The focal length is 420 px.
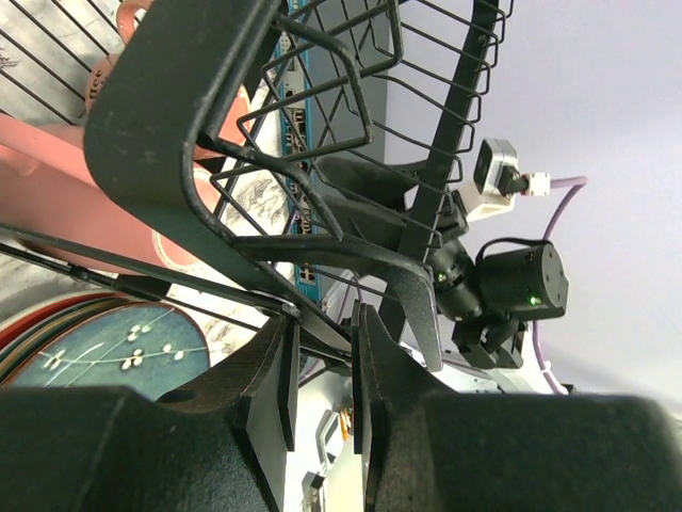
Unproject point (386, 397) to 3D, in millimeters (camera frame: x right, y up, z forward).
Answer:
(7, -22, 69)

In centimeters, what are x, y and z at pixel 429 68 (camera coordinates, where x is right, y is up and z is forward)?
(14.5, 32.8, 70.8)

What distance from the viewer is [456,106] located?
287 millimetres

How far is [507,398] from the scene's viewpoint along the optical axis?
0.109 feet

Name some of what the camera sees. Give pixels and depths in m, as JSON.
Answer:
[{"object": "red plate", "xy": [34, 319], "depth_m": 0.246}]

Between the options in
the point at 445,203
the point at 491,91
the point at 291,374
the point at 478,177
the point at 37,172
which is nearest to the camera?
the point at 291,374

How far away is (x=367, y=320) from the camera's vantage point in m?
0.12

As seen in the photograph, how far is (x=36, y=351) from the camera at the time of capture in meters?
0.24

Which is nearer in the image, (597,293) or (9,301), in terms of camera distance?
(9,301)

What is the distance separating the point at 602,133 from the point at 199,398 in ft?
2.50

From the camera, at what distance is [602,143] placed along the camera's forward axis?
662 mm

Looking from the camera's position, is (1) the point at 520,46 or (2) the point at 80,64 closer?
(2) the point at 80,64

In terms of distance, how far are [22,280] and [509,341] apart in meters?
0.43

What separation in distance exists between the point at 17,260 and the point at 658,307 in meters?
0.93

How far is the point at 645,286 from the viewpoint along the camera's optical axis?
2.452ft

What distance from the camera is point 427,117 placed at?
0.75m

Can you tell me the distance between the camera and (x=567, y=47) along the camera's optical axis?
24.29 inches

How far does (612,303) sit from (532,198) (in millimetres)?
260
